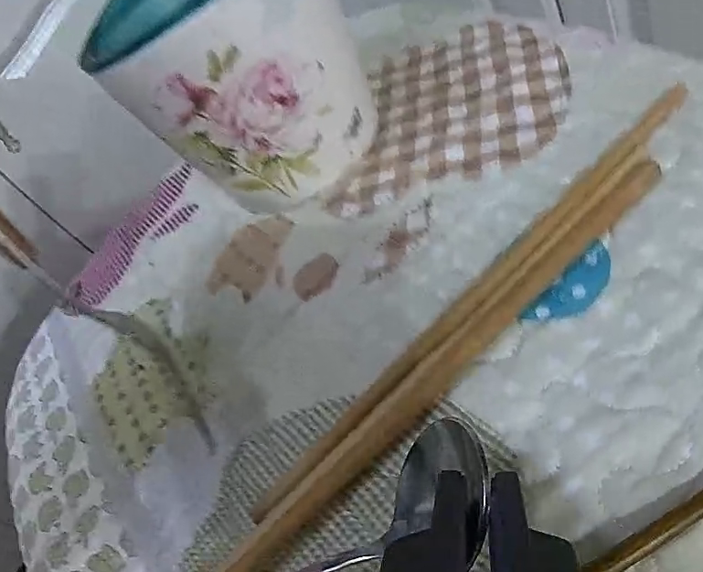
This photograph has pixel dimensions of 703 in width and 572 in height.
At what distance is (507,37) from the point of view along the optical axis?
27.3 centimetres

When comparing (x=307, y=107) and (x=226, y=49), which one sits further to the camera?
(x=307, y=107)

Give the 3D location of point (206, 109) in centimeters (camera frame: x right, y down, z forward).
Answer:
(-6.1, -7.2, 21.8)

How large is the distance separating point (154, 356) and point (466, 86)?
201 millimetres

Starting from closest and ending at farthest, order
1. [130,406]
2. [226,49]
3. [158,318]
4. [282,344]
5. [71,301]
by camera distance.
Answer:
[226,49] → [282,344] → [130,406] → [158,318] → [71,301]

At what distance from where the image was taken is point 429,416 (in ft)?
0.578

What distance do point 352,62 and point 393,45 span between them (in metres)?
0.088

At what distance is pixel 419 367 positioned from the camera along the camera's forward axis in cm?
18.4

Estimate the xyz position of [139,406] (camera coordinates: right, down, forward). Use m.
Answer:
(-0.102, 0.053, 0.248)

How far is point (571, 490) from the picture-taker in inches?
5.56

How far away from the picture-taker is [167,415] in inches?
9.27

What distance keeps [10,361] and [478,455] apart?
76.5 cm

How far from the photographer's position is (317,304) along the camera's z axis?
22.7 centimetres

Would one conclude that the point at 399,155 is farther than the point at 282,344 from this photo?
Yes

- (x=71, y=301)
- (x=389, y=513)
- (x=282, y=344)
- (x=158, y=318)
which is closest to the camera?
(x=389, y=513)

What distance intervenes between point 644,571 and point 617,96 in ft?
0.625

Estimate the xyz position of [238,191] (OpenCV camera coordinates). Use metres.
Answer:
(-0.056, -0.046, 0.270)

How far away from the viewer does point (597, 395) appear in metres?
0.153

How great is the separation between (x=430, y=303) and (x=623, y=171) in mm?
87

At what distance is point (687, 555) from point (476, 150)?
17.9cm

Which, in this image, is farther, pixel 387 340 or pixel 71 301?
pixel 71 301

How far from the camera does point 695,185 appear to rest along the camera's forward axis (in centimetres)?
17.4

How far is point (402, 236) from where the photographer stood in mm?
226
